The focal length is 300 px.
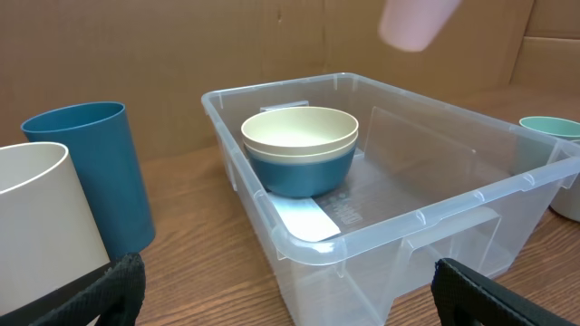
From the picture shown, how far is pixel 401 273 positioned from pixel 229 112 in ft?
1.195

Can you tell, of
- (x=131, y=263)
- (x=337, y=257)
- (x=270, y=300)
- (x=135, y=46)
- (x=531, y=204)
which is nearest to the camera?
(x=131, y=263)

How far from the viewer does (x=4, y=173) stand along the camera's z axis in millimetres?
241

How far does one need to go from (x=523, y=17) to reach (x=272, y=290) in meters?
1.030

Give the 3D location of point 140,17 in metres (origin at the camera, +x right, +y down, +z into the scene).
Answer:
(-0.246, -0.239, 0.476)

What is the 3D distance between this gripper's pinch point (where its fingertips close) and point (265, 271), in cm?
23.9

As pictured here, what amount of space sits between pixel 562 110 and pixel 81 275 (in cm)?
96.8

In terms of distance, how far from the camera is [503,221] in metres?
0.240

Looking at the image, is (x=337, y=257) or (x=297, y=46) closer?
(x=337, y=257)

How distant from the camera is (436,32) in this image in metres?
0.733

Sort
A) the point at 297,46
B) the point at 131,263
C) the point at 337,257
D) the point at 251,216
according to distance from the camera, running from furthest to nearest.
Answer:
the point at 297,46, the point at 251,216, the point at 337,257, the point at 131,263

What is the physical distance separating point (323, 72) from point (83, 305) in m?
0.641

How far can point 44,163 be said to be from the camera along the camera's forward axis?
9.79 inches

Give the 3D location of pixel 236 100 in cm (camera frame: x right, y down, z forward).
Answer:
(-9.0, -10.4, 47.9)

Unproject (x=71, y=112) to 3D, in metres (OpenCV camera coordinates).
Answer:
(-0.245, -0.057, 0.324)

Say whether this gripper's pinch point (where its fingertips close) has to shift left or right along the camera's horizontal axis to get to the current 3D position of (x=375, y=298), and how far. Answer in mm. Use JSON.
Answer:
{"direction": "right", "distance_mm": 66}

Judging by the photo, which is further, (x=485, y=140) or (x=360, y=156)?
(x=360, y=156)

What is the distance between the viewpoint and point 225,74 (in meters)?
0.568

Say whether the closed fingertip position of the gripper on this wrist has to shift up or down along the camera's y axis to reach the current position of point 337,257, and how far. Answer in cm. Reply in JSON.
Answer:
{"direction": "down", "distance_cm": 1.9}

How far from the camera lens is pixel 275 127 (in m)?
0.468

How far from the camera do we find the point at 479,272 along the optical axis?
0.282m

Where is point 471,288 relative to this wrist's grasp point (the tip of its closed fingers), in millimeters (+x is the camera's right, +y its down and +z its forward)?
(48, -1, -19)

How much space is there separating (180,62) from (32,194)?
39.5 centimetres

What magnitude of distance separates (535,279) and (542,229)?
0.091 m

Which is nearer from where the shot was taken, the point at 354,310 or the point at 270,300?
the point at 354,310

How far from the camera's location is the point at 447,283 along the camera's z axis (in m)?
0.088

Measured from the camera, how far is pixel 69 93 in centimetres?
48.1
